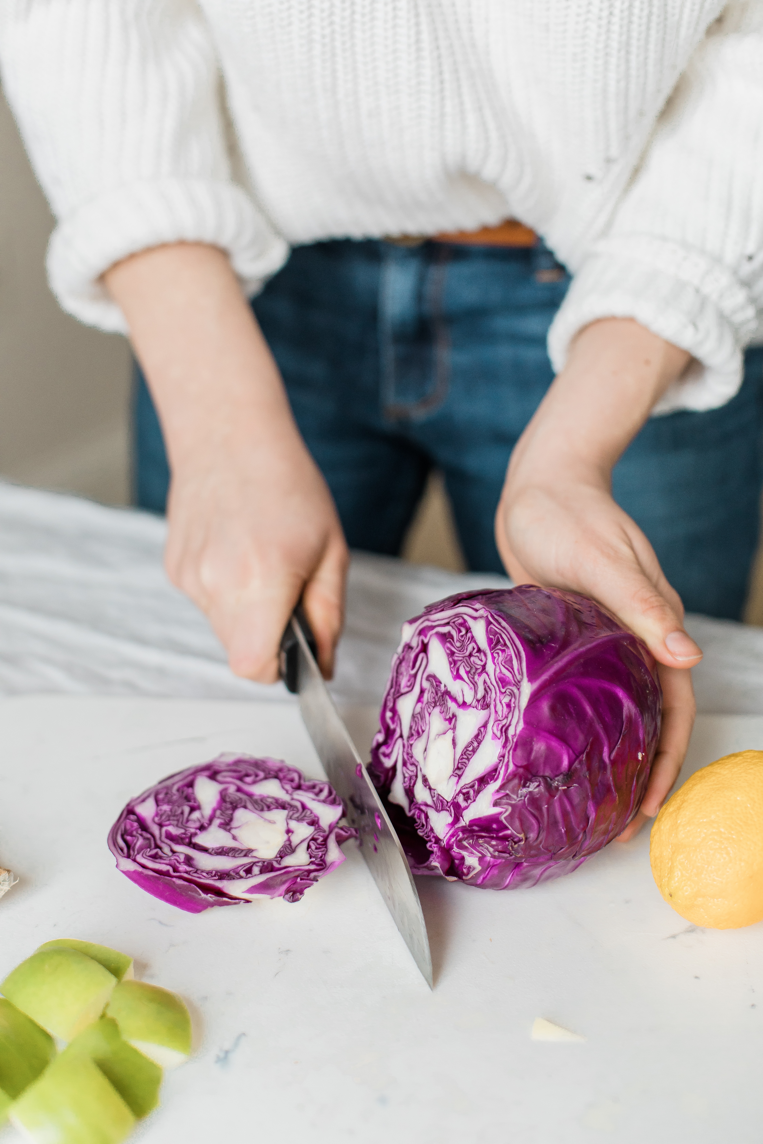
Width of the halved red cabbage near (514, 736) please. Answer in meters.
My estimate is 0.144 meters.
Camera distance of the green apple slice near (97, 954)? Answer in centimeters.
Estimated at 67.6 centimeters.
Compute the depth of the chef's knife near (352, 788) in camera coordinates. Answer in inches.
The depth is 29.6 inches.
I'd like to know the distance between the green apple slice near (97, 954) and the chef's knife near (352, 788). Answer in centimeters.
Around 15.0 centimeters, point to point.
